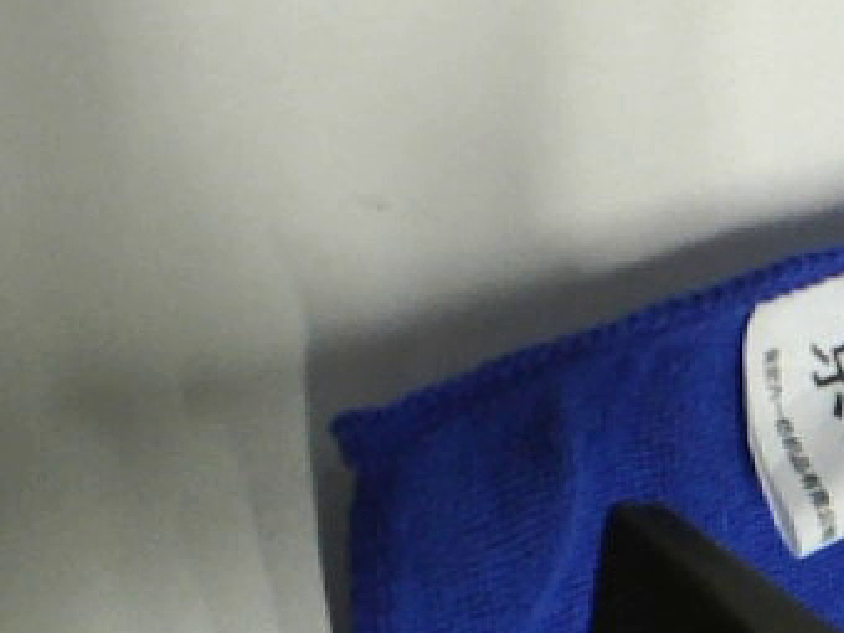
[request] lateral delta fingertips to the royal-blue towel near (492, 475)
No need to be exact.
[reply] 0.03 m to the right
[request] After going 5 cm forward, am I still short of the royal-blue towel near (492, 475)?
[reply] no
